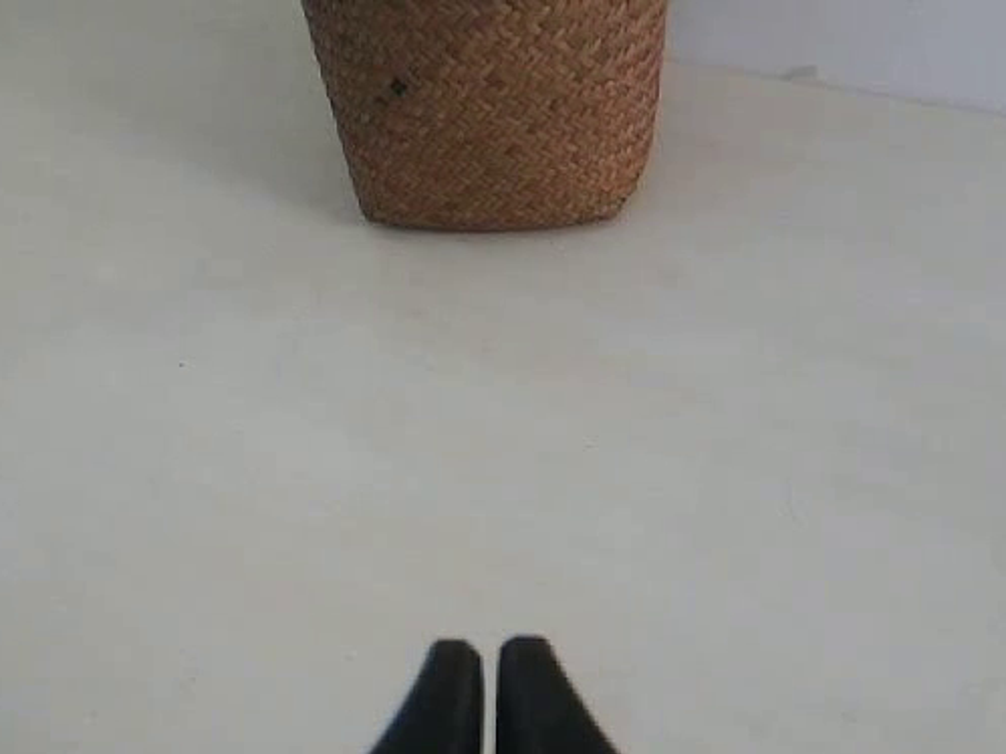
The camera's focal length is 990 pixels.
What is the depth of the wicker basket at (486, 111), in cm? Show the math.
Real span ≈ 18.1 cm
Opposite edges: (335, 114), (654, 114)
Apparent span = 654 − 335 = 319 px
Depth = focal length × real span ÷ apparent span = 990 × 18.1 ÷ 319 = 56.2 cm
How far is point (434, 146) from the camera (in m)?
0.546
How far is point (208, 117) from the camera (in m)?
0.723
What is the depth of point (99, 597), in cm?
45.0
